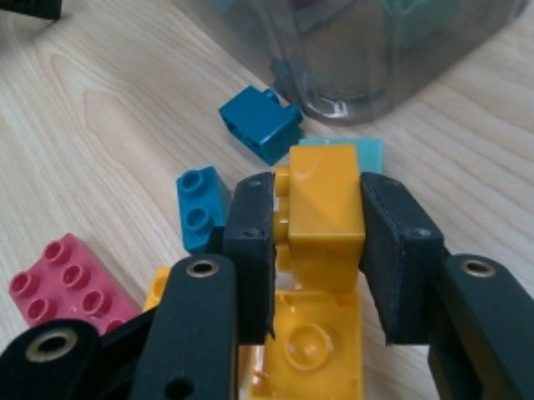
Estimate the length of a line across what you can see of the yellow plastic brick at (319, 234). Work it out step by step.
Physical span ≈ 3.5 cm
Opposite edges: (319, 147), (319, 288)
Span in pixels = 288 - 147 = 141 px
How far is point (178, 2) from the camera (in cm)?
24.0
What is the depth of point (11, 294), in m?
0.148
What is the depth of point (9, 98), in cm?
24.7
